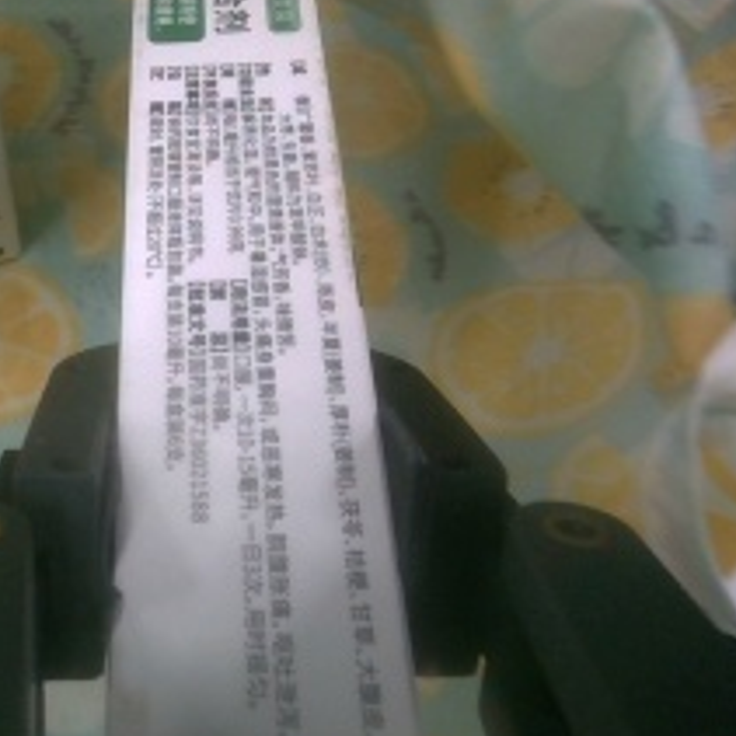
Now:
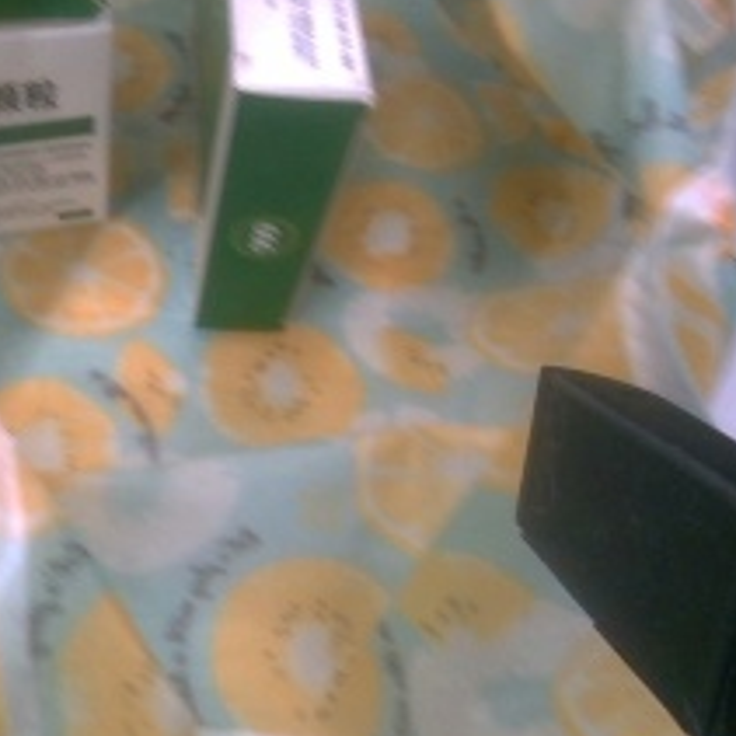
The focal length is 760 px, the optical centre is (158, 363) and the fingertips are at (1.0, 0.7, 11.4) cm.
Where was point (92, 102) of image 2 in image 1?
out of view
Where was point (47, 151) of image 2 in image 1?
out of view
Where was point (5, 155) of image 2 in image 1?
out of view
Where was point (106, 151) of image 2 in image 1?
[6, 182]
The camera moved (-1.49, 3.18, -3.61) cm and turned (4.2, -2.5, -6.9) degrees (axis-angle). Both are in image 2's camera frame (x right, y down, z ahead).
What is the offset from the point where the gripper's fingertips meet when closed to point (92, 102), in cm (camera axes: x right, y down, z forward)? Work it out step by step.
Match in image 1: out of view, so can't triangulate
Estimated depth ≈ 20.2 cm
Right of the camera = (x - centre x) * depth / focal length = (92 - 158) * 20.2 / 760 = -1.8 cm
Down from the camera = (y - centre y) * depth / focal length = (102 - 363) * 20.2 / 760 = -6.9 cm
From the fingertips = (right, down, depth) - fingertips = (-1.8, -6.9, 20.2) - (1.0, 0.7, 11.4) = (-2.8, -7.6, 8.8) cm
If I closed now, would that point be between the fingertips? no
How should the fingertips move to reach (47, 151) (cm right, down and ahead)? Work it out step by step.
Match in image 1: out of view, so can't triangulate
Estimated depth ≈ 21.3 cm
Right of the camera = (x - centre x) * depth / focal length = (47 - 158) * 21.3 / 760 = -3.1 cm
Down from the camera = (y - centre y) * depth / focal length = (151 - 363) * 21.3 / 760 = -5.9 cm
From the fingertips = (right, down, depth) - fingertips = (-3.1, -5.9, 21.3) - (1.0, 0.7, 11.4) = (-4.1, -6.6, 9.9) cm
If I closed now, would that point be between the fingertips? no
